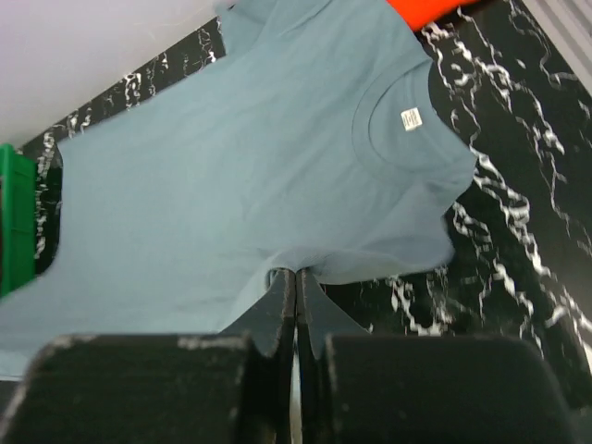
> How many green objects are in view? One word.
One
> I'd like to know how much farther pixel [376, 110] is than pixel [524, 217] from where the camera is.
8.3 cm.
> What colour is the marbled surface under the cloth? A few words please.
black with white veins
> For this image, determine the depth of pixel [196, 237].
52.6 cm.
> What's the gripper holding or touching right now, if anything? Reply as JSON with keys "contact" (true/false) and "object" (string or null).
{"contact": true, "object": "grey-blue shirt"}
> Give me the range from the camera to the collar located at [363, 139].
45.3 cm.
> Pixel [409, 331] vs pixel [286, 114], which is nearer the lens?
Pixel [409, 331].
